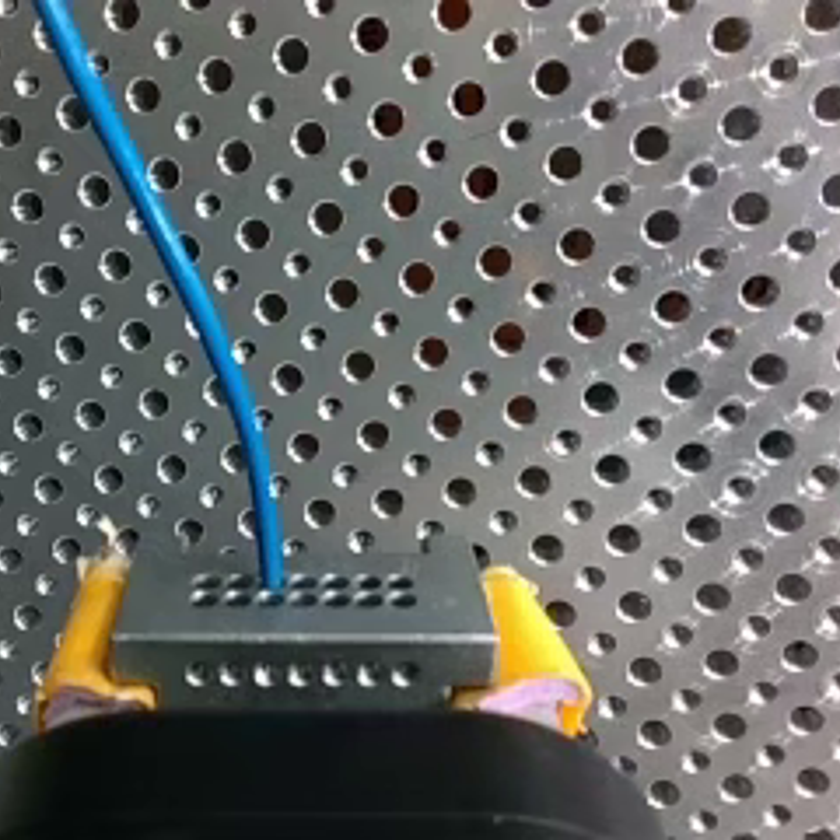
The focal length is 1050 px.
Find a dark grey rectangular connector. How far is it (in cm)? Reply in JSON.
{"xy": [372, 635], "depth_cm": 10.2}
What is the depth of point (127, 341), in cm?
29.7
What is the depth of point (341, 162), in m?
0.27
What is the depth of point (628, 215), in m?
0.26
